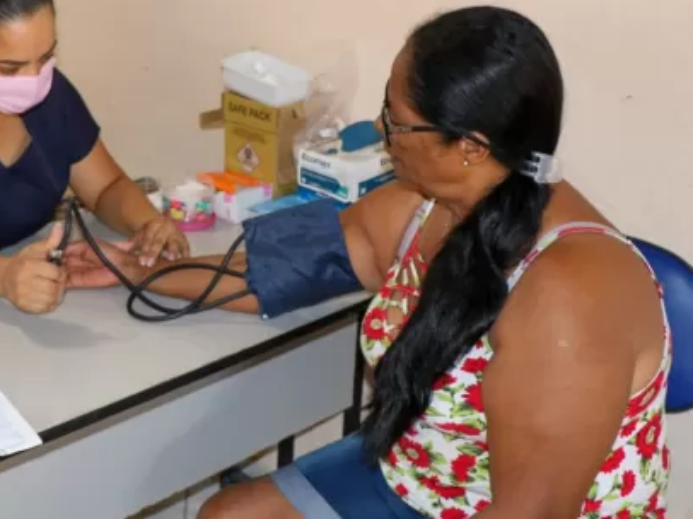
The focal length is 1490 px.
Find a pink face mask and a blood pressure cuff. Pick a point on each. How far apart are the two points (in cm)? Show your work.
Pink face mask: pixel (11, 87), depth: about 212.9 cm
Blood pressure cuff: pixel (297, 258), depth: about 208.6 cm
Offset across the image: about 47.4 cm
Depth offset = 212.9 - 208.6 = 4.3 cm
Straight-line distance = sqrt(offset across the image^2 + depth offset^2) = sqrt(47.4^2 + 4.3^2) = 47.6 cm
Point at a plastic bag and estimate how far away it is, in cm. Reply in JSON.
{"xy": [328, 103], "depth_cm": 247.7}
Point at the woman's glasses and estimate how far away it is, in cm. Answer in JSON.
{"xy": [415, 128], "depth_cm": 177.5}
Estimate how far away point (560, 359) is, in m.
1.671
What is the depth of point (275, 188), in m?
2.412
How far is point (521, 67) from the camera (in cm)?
170.0
